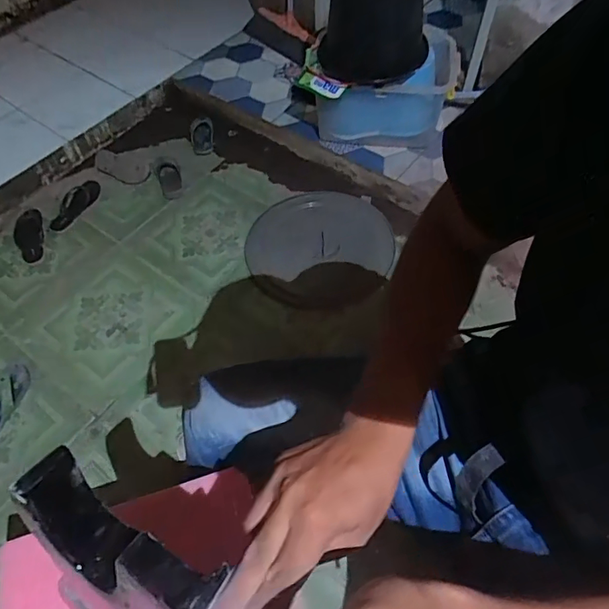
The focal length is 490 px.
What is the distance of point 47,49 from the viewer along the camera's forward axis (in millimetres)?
1788

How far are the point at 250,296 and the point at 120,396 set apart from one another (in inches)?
16.34

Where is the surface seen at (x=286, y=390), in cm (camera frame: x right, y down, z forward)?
(-2.3, 11.2, 63.0)

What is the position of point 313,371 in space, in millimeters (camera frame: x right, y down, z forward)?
(12, 90, 653)

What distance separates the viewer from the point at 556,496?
38.9 centimetres

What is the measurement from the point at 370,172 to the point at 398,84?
26.8cm

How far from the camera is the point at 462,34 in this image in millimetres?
1745

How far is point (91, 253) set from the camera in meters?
1.445

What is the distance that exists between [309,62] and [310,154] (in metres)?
0.287

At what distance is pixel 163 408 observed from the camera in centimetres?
118.1

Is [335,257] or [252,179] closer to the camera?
[335,257]

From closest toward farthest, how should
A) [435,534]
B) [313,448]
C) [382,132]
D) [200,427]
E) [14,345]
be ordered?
[313,448]
[435,534]
[200,427]
[14,345]
[382,132]

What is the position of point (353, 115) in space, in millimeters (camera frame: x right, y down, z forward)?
(137, -534, 1371)

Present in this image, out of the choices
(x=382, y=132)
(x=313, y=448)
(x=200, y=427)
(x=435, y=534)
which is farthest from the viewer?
(x=382, y=132)

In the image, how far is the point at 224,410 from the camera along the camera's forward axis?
0.640 meters

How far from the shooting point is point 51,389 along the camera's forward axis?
4.003 ft

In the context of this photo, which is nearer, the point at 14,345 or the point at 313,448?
the point at 313,448

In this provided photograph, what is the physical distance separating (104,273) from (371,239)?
2.553ft

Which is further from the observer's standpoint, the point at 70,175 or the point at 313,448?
the point at 70,175

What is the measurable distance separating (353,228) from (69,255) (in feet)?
2.779

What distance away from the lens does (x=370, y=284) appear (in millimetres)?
1350

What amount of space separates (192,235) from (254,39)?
875 millimetres

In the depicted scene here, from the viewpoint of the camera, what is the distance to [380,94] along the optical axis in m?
1.318
